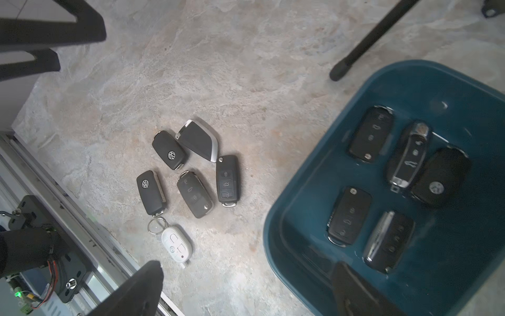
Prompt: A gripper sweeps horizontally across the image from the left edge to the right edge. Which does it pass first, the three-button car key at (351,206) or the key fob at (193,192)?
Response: the key fob

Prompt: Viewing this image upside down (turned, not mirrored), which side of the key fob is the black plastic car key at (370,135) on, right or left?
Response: left

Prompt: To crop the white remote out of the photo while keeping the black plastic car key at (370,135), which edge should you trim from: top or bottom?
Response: bottom

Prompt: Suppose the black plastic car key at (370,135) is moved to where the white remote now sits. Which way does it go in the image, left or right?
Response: left

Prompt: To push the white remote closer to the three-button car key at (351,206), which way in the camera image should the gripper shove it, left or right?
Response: right

